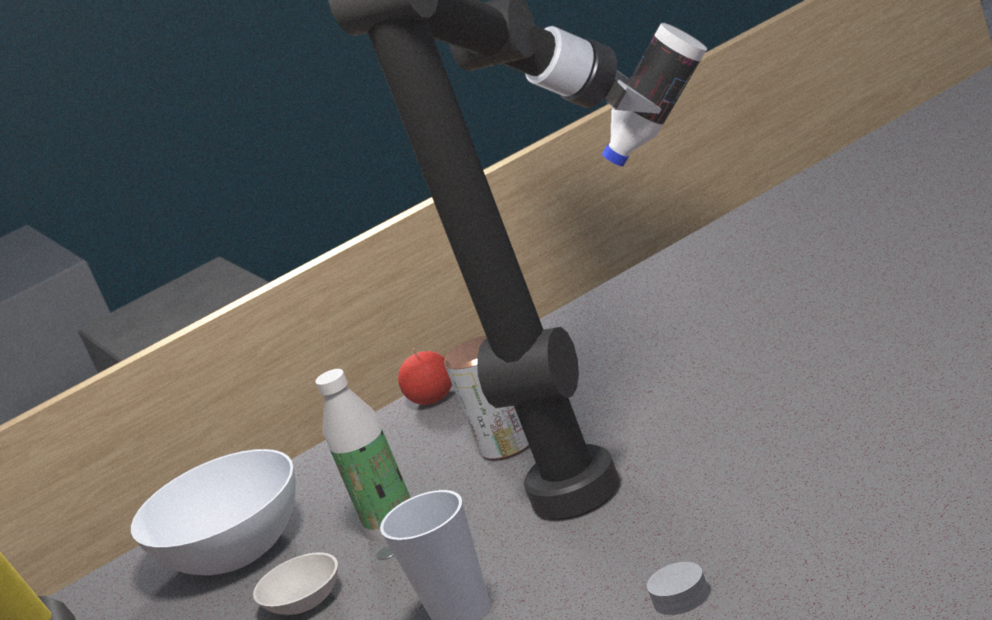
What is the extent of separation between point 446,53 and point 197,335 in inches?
116.75

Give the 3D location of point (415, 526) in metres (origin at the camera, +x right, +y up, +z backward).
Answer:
(-0.077, -0.206, -1.922)

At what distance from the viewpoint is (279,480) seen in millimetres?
2232

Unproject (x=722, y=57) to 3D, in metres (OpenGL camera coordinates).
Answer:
(0.320, 0.356, -2.849)

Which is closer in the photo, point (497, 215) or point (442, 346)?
point (497, 215)

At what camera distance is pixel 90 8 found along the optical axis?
16.509 feet

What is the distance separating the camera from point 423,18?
183.2cm

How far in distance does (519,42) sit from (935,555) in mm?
803

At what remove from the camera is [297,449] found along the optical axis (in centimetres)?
266.4

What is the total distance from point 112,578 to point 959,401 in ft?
3.11

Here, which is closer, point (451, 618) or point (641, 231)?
point (451, 618)

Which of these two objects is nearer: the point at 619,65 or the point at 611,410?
the point at 611,410

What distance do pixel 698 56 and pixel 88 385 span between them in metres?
0.85

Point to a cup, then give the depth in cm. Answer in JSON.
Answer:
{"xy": [438, 555], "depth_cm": 185.7}

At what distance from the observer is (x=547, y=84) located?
231.5cm

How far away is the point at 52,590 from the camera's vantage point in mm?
2545

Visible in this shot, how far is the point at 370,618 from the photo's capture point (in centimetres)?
197.6

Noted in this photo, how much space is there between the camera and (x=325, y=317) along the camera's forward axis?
2645mm
